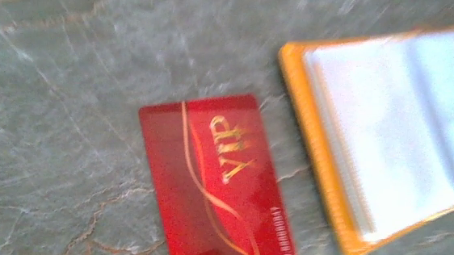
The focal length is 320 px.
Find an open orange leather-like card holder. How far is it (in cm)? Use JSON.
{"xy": [308, 123], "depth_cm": 14.6}
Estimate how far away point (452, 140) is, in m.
0.17
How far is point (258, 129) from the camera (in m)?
0.15
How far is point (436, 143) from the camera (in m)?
0.17
